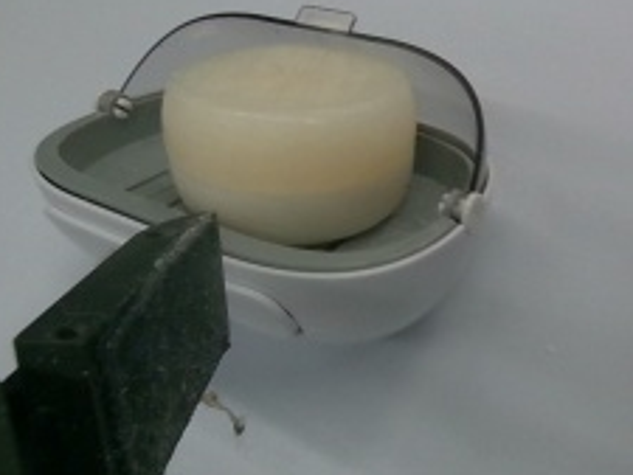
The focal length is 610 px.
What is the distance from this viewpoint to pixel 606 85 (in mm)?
210

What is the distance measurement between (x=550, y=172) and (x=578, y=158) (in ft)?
0.04

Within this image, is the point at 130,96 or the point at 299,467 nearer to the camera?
the point at 299,467

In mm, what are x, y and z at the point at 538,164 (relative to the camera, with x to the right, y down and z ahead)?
(77, -25, 201)

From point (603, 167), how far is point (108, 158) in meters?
0.16

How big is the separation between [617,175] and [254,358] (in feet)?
0.43

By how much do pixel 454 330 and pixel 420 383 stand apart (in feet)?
0.06

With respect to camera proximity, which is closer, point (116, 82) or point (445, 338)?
point (445, 338)

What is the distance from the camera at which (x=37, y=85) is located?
32.8 cm

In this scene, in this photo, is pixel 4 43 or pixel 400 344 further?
pixel 4 43

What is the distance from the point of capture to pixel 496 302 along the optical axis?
0.18m

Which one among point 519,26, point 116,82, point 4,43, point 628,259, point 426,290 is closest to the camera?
point 426,290

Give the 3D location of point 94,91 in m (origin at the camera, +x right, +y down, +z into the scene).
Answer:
(-0.104, -0.070, 0.310)

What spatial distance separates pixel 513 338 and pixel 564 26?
138 mm

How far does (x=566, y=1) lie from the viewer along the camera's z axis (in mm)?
241

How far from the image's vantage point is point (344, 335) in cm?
15.2

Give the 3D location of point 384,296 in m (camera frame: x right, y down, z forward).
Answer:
(0.016, 0.014, 0.144)

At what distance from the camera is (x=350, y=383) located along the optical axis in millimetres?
182

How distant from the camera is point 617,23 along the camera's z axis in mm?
224

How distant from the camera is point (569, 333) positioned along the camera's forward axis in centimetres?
16.7

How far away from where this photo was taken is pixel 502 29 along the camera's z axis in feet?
0.80

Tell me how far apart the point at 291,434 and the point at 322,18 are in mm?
122

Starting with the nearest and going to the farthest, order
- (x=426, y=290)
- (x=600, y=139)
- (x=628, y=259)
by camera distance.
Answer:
(x=426, y=290) → (x=628, y=259) → (x=600, y=139)
